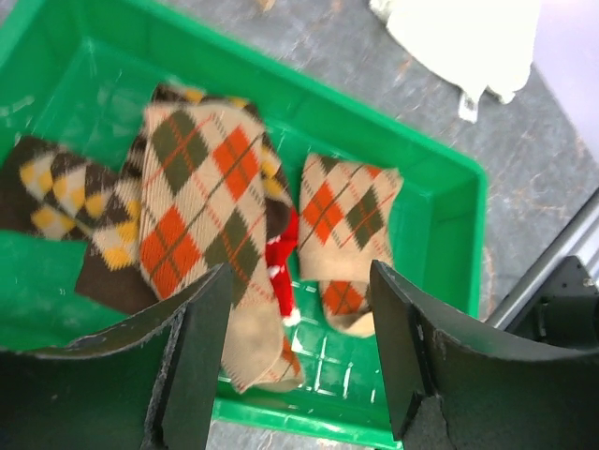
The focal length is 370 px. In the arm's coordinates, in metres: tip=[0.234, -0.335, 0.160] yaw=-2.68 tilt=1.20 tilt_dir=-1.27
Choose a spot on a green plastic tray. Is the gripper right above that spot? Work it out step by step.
Green plastic tray: at (84, 63)
Spot straight below the gripper: (250, 293)
Gap right in the image ≈ -0.122 m
Gap up in the image ≈ 0.176 m
Image right, in the arm's axes = (cos(yaw), sin(yaw)) = (cos(-2.68), sin(-2.68)) = (-0.895, -0.445)
Image up, in the arm's axes = (-sin(yaw), cos(yaw)) = (0.445, -0.895)
Move = gap right × image right + gap up × image up = -0.122 × (-0.895, -0.445) + 0.176 × (0.445, -0.895) = (0.188, -0.103) m
New position = tip + move = (0.234, -0.335) + (0.188, -0.103) = (0.422, -0.438) m
Distance to move = √(0.188² + (-0.103)²) = 0.214 m
Lined up (within 0.02 m)? 0.214 ≥ 0.02, so no
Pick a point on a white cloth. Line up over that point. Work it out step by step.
White cloth: at (474, 42)
Spot straight below the gripper: (250, 293)
Gap right in the image ≈ 0.255 m
Gap up in the image ≈ 0.292 m
Image right, in the arm's axes = (cos(yaw), sin(yaw)) = (cos(-2.68), sin(-2.68)) = (-0.895, -0.445)
Image up, in the arm's axes = (-sin(yaw), cos(yaw)) = (0.445, -0.895)
Move = gap right × image right + gap up × image up = 0.255 × (-0.895, -0.445) + 0.292 × (0.445, -0.895) = (-0.098, -0.375) m
New position = tip + move = (0.234, -0.335) + (-0.098, -0.375) = (0.136, -0.710) m
Distance to move = √((-0.098)² + (-0.375)²) = 0.388 m
Lined up before moving (within 0.02 m)? 0.388 ≥ 0.02, so no
